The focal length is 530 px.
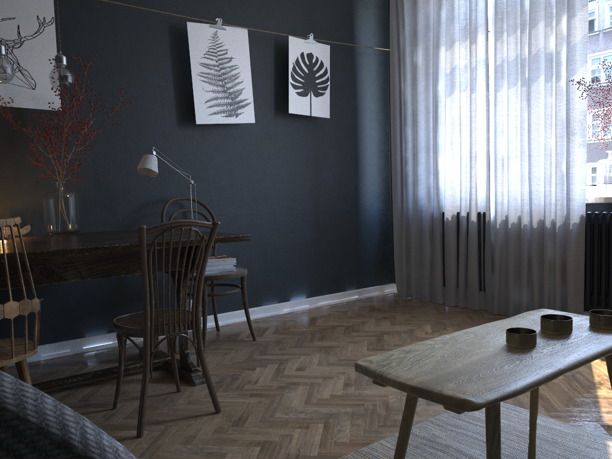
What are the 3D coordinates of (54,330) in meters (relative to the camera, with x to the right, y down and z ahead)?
(-1.48, 0.55, 3.13)

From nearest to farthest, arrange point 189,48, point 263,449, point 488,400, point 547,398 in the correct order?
point 488,400, point 263,449, point 547,398, point 189,48

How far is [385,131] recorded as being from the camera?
4.76 meters

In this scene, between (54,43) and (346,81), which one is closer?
(54,43)

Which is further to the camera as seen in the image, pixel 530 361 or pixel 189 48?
pixel 189 48

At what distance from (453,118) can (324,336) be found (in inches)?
77.4

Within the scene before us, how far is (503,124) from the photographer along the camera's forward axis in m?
3.70

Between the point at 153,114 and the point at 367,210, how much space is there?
2.03m

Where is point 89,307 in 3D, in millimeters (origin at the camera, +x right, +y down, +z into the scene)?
(-1326, 426, 3245)

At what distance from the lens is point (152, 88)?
135 inches

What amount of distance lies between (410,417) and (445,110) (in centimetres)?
336

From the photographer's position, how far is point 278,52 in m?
4.02

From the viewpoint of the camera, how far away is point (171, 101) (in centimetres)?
351

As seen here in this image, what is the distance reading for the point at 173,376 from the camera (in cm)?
270

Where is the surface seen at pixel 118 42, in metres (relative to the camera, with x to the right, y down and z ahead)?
(-1.17, -1.21, 3.29)

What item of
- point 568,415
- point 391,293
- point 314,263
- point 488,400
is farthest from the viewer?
point 391,293

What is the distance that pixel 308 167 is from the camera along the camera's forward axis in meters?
4.24

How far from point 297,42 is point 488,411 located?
11.6 ft

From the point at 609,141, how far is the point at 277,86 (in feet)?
7.71

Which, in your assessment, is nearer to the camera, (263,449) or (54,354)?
(263,449)

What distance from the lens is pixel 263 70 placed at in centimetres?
395

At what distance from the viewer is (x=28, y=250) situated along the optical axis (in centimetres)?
193

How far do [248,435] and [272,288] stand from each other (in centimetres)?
211
